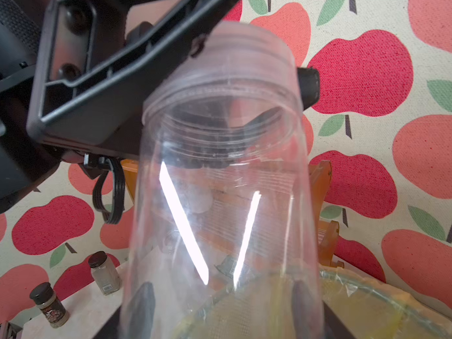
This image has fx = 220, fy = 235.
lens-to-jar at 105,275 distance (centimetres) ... 58
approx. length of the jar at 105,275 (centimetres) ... 11
